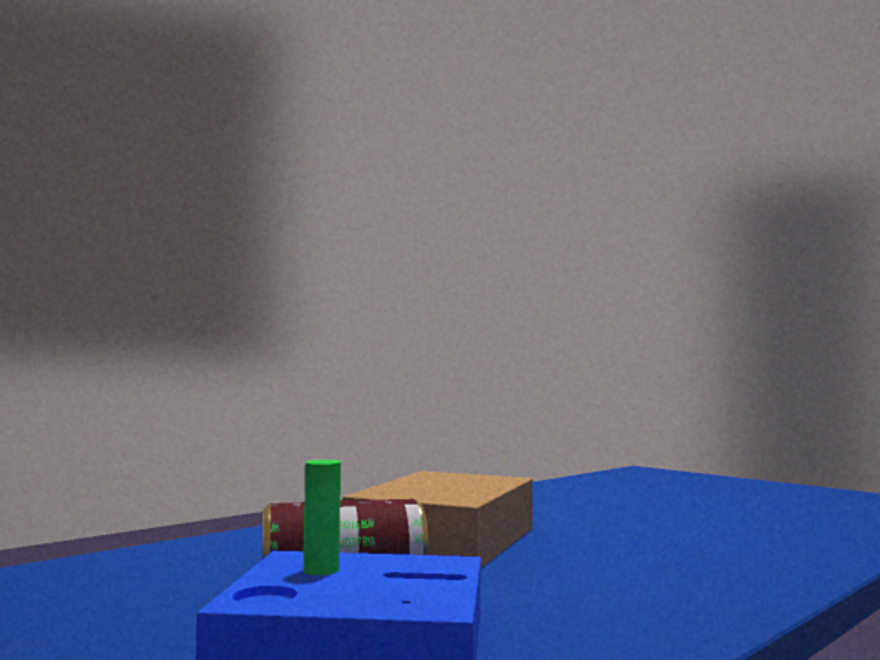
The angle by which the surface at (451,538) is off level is 90 deg.
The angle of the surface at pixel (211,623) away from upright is 0 deg.
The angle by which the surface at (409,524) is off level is 54 deg.
